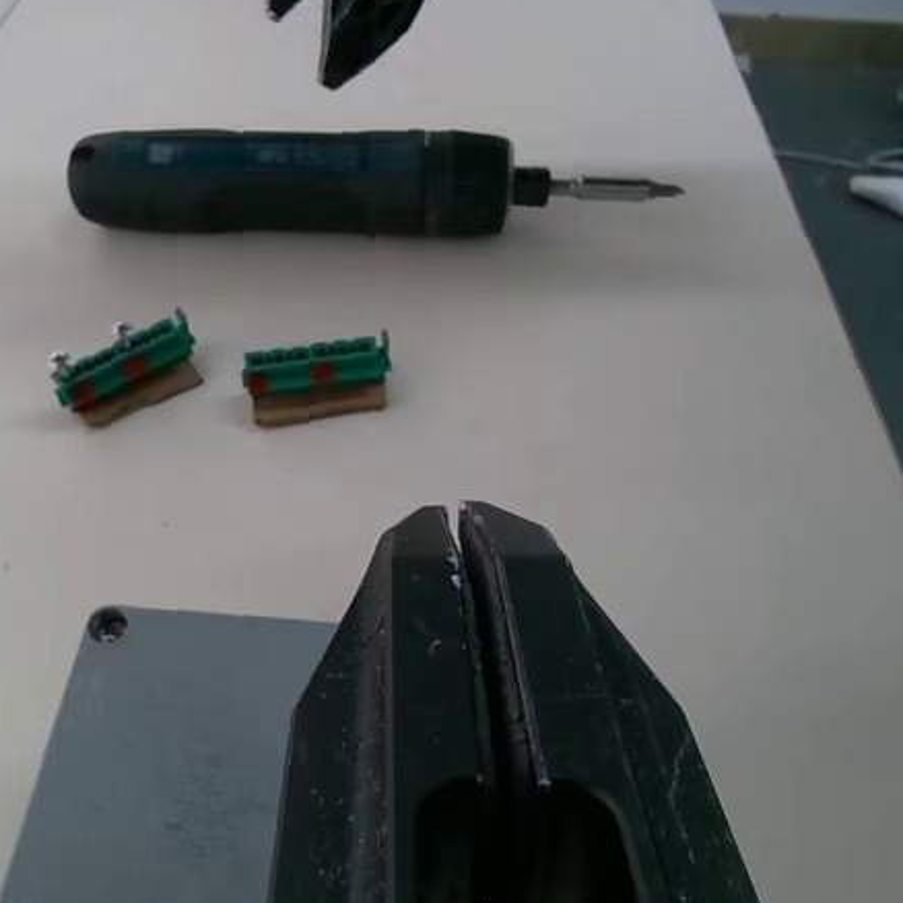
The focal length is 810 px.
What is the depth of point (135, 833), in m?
0.135
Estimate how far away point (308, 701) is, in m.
0.066
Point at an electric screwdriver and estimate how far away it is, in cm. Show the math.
Pixel: (431, 184)
Endpoints: (375, 132), (375, 233)
Apparent size = 233 - 132 = 101 px
Real size ≈ 3.5 cm
Distance from the camera = focal length × real size / apparent size = 810 × 3.5 / 101 = 28.1 cm
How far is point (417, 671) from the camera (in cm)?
6.4
